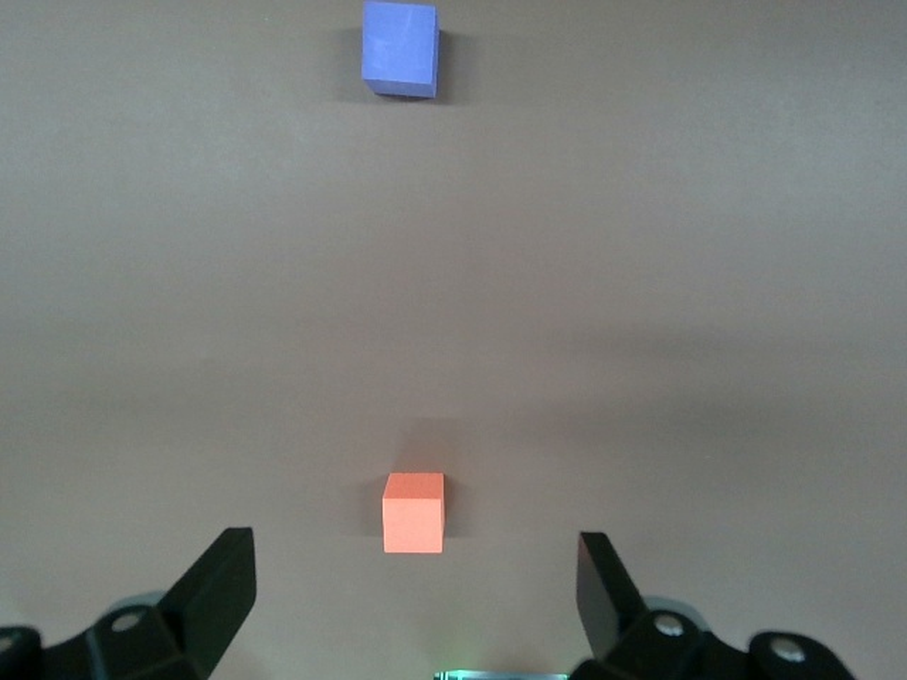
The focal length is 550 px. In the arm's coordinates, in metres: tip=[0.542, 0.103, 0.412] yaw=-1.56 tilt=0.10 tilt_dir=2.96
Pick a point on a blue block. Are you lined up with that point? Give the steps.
Blue block: pixel (401, 34)
Going straight down, the gripper lands at: (450, 313)
Error right in the image ≈ -0.035 m
Error up in the image ≈ 0.245 m
Image right, in the arm's axes = (cos(yaw), sin(yaw)) = (cos(-1.56), sin(-1.56)) = (0.011, -1.000)
Image up, in the arm's axes = (-sin(yaw), cos(yaw)) = (1.000, 0.011)
Move = error right × image right + error up × image up = -0.035 × (0.011, -1.000) + 0.245 × (1.000, 0.011) = (0.245, 0.038) m
New position = tip + move = (0.542, 0.103) + (0.245, 0.038) = (0.787, 0.141) m
Distance to move = √(0.245² + 0.038²) = 0.248 m
Lined up (within 0.02 m)? 0.248 ≥ 0.02, so no
